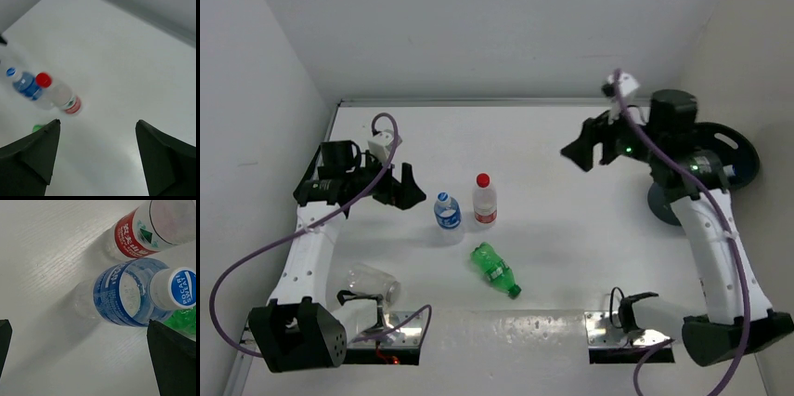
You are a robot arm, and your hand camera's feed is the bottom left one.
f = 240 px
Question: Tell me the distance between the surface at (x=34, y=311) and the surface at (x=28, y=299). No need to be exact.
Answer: 2 centimetres

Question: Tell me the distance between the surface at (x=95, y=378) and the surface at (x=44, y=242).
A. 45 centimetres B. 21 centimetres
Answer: B.

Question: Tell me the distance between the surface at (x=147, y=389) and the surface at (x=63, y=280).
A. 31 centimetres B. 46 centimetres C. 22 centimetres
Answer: C.

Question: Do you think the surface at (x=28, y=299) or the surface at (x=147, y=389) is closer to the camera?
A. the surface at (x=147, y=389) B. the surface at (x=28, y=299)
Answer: B.

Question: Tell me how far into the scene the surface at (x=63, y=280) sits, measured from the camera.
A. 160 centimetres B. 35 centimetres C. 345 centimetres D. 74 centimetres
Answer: B.

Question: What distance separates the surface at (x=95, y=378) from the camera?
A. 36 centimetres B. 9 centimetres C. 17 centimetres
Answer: A.

